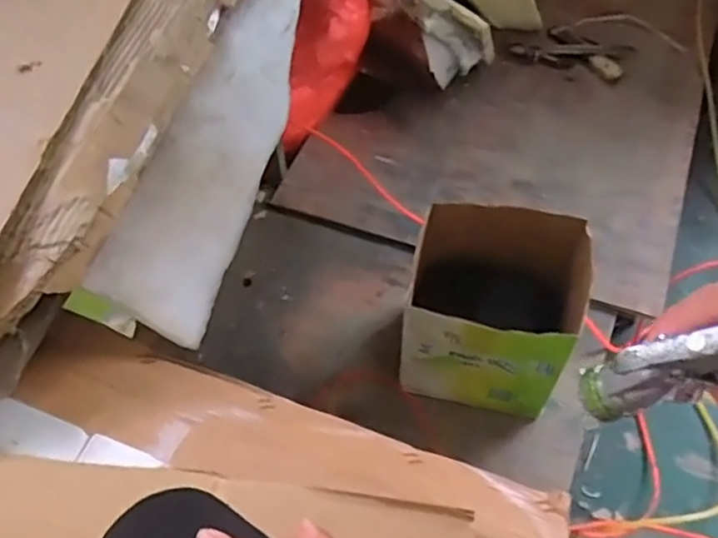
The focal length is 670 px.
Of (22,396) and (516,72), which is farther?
(516,72)

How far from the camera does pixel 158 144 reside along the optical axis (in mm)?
585

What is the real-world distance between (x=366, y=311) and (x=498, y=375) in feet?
1.09

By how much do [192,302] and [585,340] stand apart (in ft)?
2.70

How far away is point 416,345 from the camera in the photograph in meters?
1.00

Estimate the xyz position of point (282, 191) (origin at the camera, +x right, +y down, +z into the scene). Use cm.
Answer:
(-15.6, -15.9, 137.2)

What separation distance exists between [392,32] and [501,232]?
0.58 meters

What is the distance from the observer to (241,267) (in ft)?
4.24

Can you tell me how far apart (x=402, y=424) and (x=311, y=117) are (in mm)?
639

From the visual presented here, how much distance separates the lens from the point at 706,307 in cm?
32.1

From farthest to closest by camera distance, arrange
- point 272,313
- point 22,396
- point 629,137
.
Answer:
point 629,137, point 272,313, point 22,396

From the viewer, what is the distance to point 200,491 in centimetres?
48.4

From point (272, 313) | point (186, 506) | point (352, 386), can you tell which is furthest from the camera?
point (272, 313)

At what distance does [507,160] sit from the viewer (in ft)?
4.55

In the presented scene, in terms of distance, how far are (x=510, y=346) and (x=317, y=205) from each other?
1.828 feet

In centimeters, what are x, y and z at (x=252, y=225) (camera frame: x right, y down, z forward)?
(-21.2, -8.7, 134.3)

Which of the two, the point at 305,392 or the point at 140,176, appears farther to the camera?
the point at 305,392

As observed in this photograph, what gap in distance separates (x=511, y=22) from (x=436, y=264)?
71.9 cm

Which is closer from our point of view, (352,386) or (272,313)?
(352,386)

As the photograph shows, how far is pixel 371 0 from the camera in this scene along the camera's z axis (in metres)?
1.37

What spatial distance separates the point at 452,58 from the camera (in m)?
1.40

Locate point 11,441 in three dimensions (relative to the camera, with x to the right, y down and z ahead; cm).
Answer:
(-26.3, 13.1, 50.9)

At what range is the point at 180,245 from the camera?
0.60m
